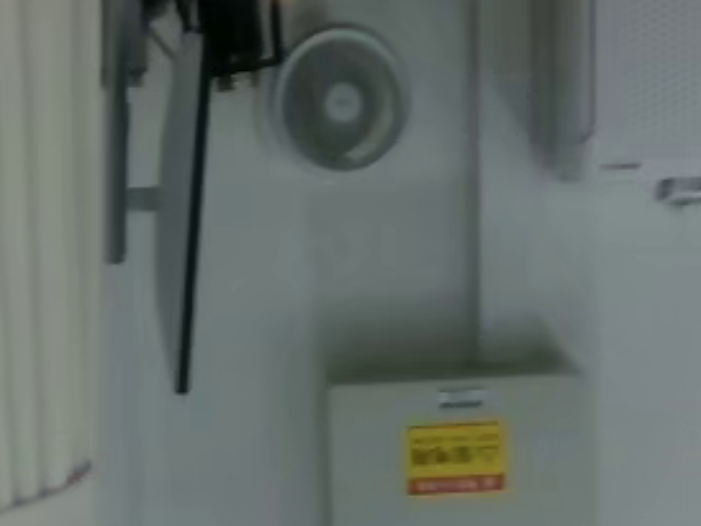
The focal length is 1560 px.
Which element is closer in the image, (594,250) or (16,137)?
(16,137)

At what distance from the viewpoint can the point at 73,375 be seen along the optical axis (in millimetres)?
807

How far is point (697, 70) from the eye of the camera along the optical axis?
2.959 metres

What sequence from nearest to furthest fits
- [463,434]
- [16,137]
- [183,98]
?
[16,137] < [183,98] < [463,434]

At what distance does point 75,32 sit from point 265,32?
1.700 m

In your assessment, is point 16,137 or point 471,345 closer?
point 16,137

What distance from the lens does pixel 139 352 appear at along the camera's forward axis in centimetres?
301.6

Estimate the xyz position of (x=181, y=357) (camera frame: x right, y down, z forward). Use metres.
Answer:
(-0.171, 0.096, 1.574)

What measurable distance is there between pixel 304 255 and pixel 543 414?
55.6 centimetres

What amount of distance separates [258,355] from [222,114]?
479 millimetres

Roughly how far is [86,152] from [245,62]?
1.403 metres

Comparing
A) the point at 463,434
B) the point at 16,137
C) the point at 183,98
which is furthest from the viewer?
the point at 463,434

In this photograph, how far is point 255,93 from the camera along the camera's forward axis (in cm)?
306.7

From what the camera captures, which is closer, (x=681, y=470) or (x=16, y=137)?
(x=16, y=137)

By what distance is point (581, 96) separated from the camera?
297.4cm

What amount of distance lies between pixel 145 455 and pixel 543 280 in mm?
855

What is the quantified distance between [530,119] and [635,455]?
0.690 metres

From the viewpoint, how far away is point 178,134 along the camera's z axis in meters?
1.728

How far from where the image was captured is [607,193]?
309.2 centimetres

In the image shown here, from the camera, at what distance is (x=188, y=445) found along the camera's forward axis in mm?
3081

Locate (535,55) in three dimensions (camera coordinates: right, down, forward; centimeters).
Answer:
(34.9, -39.5, 307.4)

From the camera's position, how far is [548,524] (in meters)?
3.069

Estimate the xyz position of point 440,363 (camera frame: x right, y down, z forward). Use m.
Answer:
(0.176, 0.197, 3.087)
